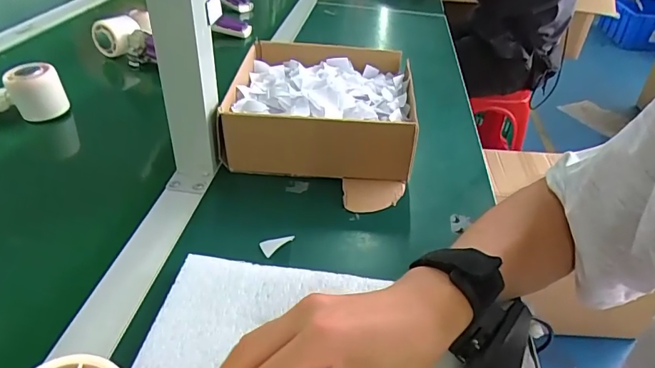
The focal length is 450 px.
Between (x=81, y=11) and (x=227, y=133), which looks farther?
(x=81, y=11)

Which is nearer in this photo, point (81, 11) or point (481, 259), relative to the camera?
point (481, 259)

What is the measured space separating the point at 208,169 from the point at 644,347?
0.40 m

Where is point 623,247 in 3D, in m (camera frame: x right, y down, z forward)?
(0.221, 0.047, 0.336)

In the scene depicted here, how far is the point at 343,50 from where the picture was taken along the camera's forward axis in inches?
24.16

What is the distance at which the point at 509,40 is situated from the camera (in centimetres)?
129.7

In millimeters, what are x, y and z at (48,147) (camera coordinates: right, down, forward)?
(-367, -47, 602)

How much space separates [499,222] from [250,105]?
27.6 cm

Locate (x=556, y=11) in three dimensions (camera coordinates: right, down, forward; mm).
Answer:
(641, -483, 1257)

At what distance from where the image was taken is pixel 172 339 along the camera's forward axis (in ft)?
1.04

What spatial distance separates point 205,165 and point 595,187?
358 millimetres

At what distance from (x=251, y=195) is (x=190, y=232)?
78 mm

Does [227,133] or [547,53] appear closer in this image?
[227,133]

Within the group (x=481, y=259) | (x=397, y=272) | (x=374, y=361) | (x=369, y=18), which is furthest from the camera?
(x=369, y=18)

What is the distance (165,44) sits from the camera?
15.96 inches

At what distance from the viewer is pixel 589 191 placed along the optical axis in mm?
321

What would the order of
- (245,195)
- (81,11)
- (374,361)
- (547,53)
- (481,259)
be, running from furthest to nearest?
(547,53), (81,11), (245,195), (481,259), (374,361)

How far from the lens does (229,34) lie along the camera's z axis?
835mm

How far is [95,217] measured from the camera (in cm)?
52.5

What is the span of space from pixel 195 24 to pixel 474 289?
311mm

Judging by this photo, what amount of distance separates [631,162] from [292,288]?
25.2cm

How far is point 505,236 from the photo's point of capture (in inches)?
13.35

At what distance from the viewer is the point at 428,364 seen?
25.0 centimetres
